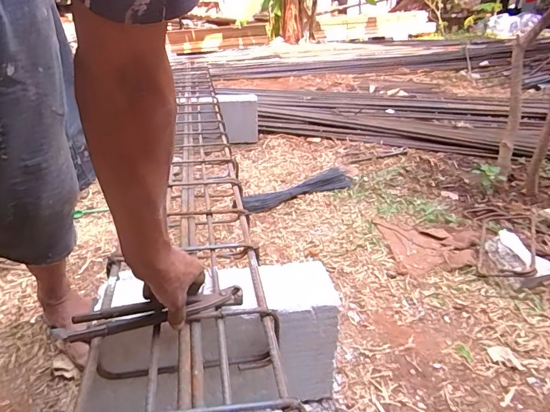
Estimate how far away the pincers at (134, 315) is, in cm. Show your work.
Opposite edges: (52, 337), (242, 292)
True span ≈ 25.4 cm
Span in the image = √((242 − 52)² + (337 − 292)²) = 195 px
Focal length ≈ 400 px
Depth = focal length × true span / span in the image = 400 × 25.4 / 195 = 52.1 cm
